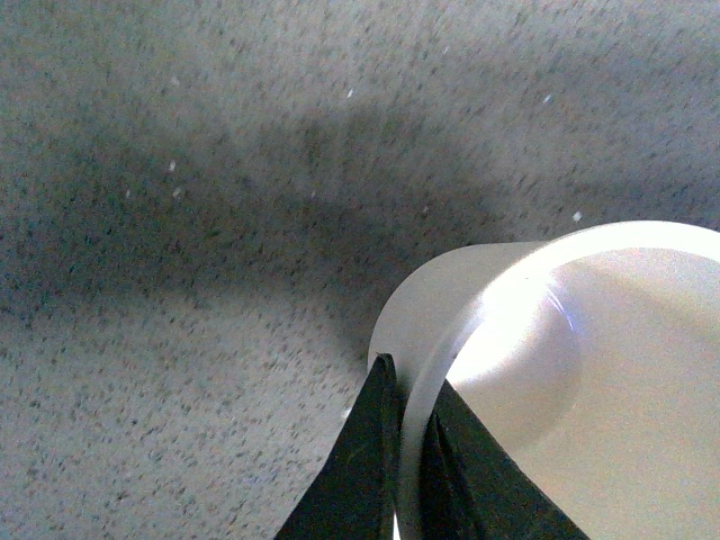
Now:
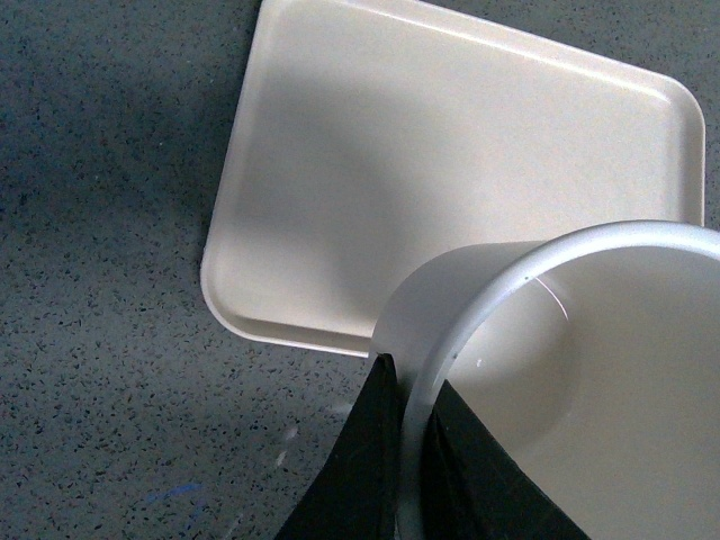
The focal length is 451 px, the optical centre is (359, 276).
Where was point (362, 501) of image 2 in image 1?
on the gripper
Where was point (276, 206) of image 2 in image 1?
out of view
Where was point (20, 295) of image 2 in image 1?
out of view
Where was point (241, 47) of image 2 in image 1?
out of view
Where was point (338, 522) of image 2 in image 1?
on the gripper
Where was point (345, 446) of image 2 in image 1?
on the gripper
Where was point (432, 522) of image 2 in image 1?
on the gripper
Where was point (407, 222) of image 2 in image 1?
out of view
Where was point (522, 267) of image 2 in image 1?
moved
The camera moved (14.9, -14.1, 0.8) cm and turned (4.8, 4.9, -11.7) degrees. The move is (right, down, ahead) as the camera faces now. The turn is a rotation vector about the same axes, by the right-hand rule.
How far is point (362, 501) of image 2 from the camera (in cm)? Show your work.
Match in image 1: it moves with the camera, so can't triangulate
Estimated depth: about 6.1 cm
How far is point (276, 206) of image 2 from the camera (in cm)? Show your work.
Match in image 1: out of view, so can't triangulate
Estimated depth: about 24.0 cm
